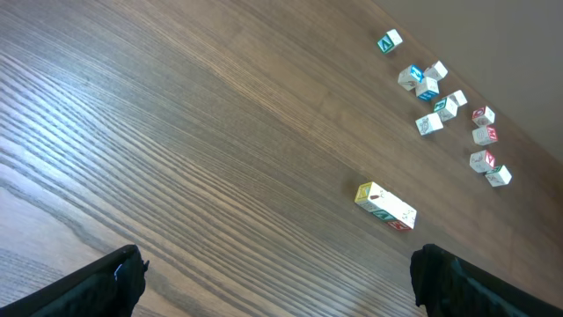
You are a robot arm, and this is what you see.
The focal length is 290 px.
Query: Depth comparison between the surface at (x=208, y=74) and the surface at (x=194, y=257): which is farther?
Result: surface at (x=208, y=74)
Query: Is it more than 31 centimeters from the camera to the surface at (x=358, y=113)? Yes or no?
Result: yes
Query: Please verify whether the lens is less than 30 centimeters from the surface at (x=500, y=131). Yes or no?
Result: no
